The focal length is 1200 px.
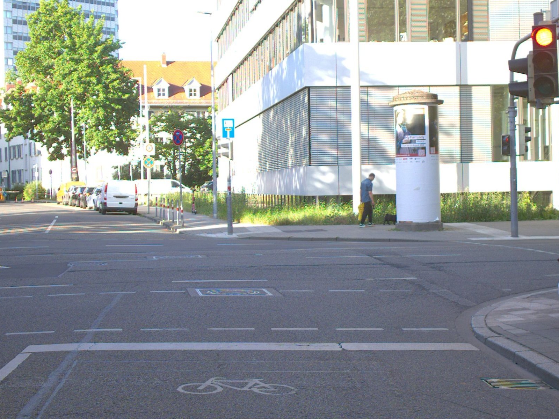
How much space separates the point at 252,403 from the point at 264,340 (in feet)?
10.6

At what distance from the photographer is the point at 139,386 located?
9.18m

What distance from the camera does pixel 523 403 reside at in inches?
345

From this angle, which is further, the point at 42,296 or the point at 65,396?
the point at 42,296

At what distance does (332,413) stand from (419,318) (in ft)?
19.1

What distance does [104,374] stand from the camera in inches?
381

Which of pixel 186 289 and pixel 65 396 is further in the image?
pixel 186 289

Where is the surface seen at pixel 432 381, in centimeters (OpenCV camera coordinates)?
(123, 137, 966)

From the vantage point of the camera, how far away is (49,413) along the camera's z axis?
26.8 feet

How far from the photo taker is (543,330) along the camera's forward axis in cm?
1248

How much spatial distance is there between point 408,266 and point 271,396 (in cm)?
1290

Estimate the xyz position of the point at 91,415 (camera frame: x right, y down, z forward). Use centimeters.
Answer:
(-127, 138, 804)

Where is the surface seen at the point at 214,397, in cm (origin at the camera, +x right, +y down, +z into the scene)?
(-48, 137, 878)

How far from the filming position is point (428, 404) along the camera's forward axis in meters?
8.62

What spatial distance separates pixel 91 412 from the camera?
817 centimetres

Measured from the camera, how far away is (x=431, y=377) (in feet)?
32.7

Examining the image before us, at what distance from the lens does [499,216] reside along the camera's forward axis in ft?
132

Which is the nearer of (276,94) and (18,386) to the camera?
(18,386)

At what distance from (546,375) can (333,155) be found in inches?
1465

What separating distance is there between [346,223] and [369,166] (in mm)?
3989

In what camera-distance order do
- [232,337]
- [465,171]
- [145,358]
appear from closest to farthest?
1. [145,358]
2. [232,337]
3. [465,171]

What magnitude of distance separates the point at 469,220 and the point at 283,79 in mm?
19350

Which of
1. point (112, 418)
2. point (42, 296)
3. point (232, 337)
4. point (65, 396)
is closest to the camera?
point (112, 418)
